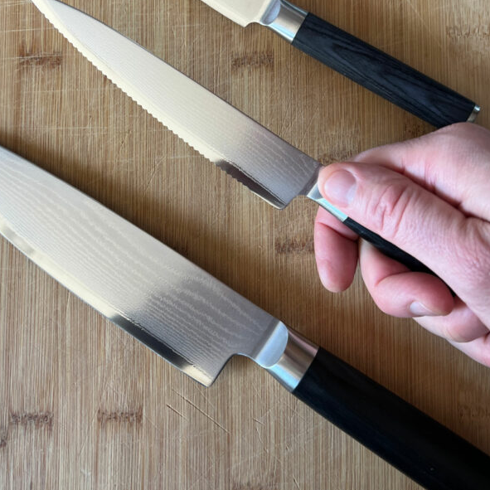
Is the silver metal bolster seen at (293, 361) the larger one, or is the black wooden knife handle seen at (383, 73)?

the black wooden knife handle

How wide should I open the fingers to get around the black wooden knife handle seen at (383, 73)? Don't use digits.

twenty millimetres

How far does the black wooden knife handle seen at (383, 73) lie from the point of view of this shot? Don't use digits.

three hundred ninety-nine millimetres

